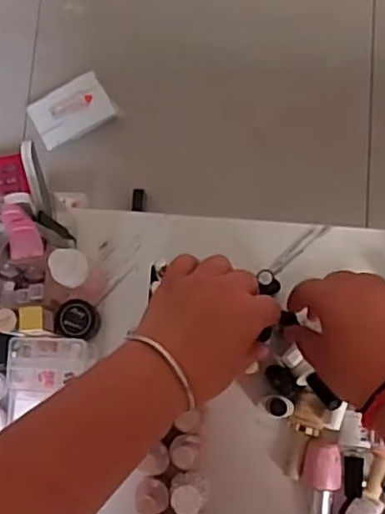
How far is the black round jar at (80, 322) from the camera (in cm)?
61.7
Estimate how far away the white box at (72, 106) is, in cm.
147.6
